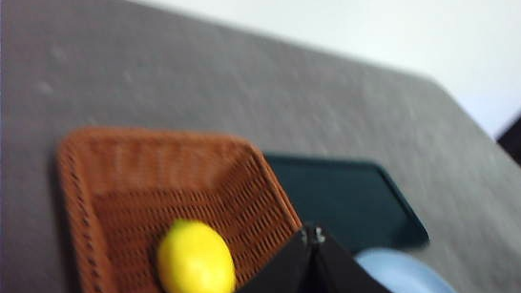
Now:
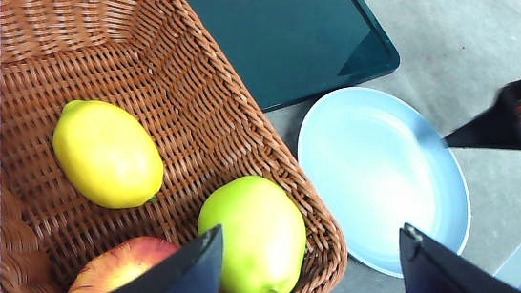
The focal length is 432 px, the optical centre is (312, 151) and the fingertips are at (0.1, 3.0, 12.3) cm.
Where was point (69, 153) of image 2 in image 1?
[173, 256]
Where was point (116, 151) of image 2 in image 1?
[207, 260]
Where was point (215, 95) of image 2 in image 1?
[280, 235]
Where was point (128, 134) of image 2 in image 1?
[217, 249]
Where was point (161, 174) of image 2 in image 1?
[233, 286]
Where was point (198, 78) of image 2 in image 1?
[268, 221]
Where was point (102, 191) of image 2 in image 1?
[189, 290]
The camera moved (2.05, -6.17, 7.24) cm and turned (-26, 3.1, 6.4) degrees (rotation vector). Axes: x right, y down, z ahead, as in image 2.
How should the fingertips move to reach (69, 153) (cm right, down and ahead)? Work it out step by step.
Match in image 1: (173, 256)
Lens distortion: small
Without the rotation = (173, 256) rotated by (26, -3.1, -6.4) degrees = (150, 73)
Parallax in x = 150 − 69 = 81 px
Pixels from centre = 150 − 312 = -162 px
Depth = (focal length × move right − pixels from centre × move ahead) / parallax = (432 × 2.05 − (-162) × 7.24) / 81 = (885.6 − (-1172.88)) / 81 = 2058.48 / 81 = 25.4 cm
Right of the camera = (x − centre x) × depth / focal length = (69 − 312) × 25.4 / 432 = -14.3 cm
Down from the camera = (y − centre y) × depth / focal length = (153 − 151) × 25.4 / 432 = 0.1 cm
Offset = (right, down, depth) − fingertips = (-14.3, 0.1, 25.4) − (0.1, 3.0, 12.3) = (-14.4, -2.9, 13.1) cm
If I closed now, would that point be between the fingertips? no
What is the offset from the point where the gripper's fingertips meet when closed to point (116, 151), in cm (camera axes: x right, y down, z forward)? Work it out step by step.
Match in image 1: (207, 260)
Lens distortion: small
Without the rotation = (207, 260) rotated by (26, -3.1, -6.4) degrees = (185, 73)
Parallax in y = 73 − 151 = -78 px
Pixels from centre = 73 − 151 = -78 px
Depth = (focal length × move down − pixels from centre × move ahead) / parallax = (432 × (-6.17) − (-78) × 7.24) / (-78) = (-2665.44 − (-564.72)) / (-78) = -2100.72 / (-78) = 26.9 cm
Right of the camera = (x − centre x) × depth / focal length = (116 − 312) × 26.9 / 432 = -12.2 cm
Down from the camera = (y − centre y) × depth / focal length = (151 − 151) × 26.9 / 432 = 0.0 cm
Offset = (right, down, depth) − fingertips = (-12.2, 0.0, 26.9) − (0.1, 3.0, 12.3) = (-12.3, -3.0, 14.6) cm
If I closed now, would that point be between the fingertips? no
